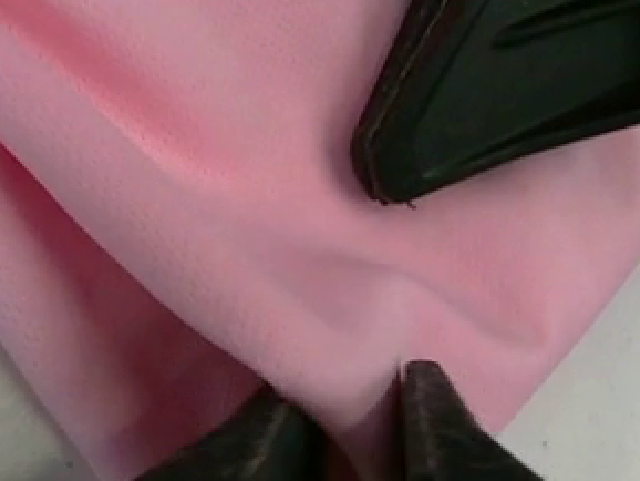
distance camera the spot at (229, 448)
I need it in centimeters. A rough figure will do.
Around 10 cm

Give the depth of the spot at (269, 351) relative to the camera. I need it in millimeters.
Around 133 mm

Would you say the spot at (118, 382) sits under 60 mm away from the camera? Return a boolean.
False

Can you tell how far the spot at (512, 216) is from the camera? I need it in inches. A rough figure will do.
Around 7 in

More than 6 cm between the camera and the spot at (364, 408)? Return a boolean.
True

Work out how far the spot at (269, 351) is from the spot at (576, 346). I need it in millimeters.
Around 119 mm

